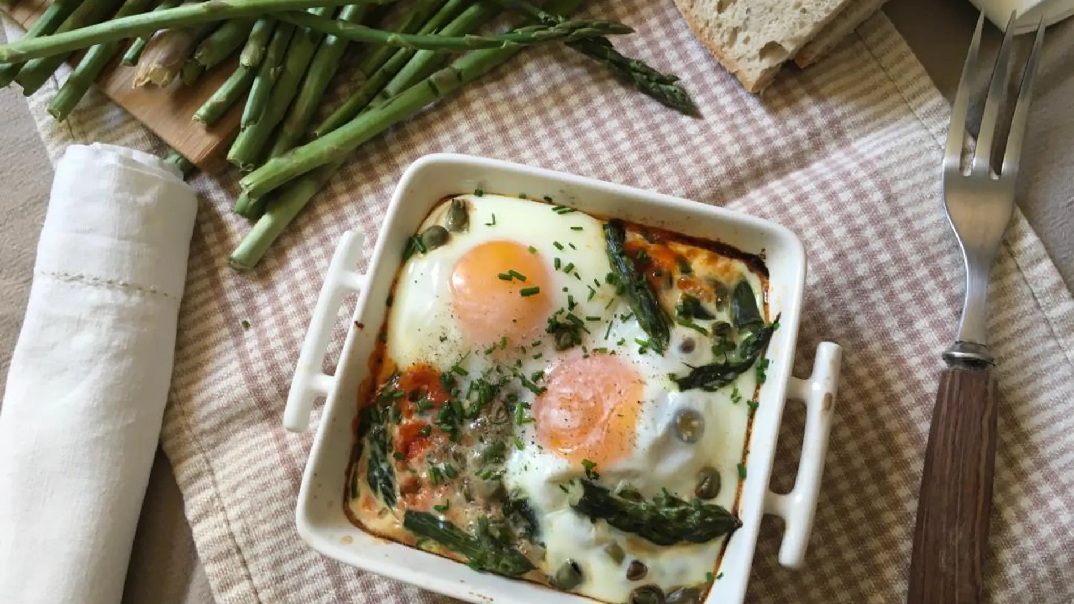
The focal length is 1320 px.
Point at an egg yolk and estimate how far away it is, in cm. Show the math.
Position in the image: (590, 409)
Edge pixels: (562, 456), (619, 357)
Size in the image = √((619 - 562)² + (456 - 357)²) = 114 px
Physical size ≈ 3.7 cm
Distance = focal length · physical size / size in the image = 1320 · 3.7 / 114 = 42.8 cm
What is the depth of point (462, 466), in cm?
43.5
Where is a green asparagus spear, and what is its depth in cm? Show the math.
Position in the image: (460, 42)
Edge pixels: (0, 51), (632, 29)
Size in the image = √((632 - 0)² + (51 - 29)²) = 632 px
Physical size ≈ 23.0 cm
Distance = focal length · physical size / size in the image = 1320 · 23.0 / 632 = 48.0 cm
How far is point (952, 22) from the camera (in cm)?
49.5
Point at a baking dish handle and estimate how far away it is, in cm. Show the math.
Position in the image: (810, 456)
Edge pixels: (786, 565), (829, 342)
Size in the image = √((829 - 786)² + (565 - 342)²) = 227 px
Physical size ≈ 7.1 cm
Distance = focal length · physical size / size in the image = 1320 · 7.1 / 227 = 41.3 cm
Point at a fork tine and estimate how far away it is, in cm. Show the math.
Position in the image: (995, 101)
Edge pixels: (977, 172), (1012, 11)
Size in the image = √((1012 - 977)² + (172 - 11)²) = 165 px
Physical size ≈ 5.8 cm
Distance = focal length · physical size / size in the image = 1320 · 5.8 / 165 = 46.4 cm
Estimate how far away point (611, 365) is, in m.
0.431
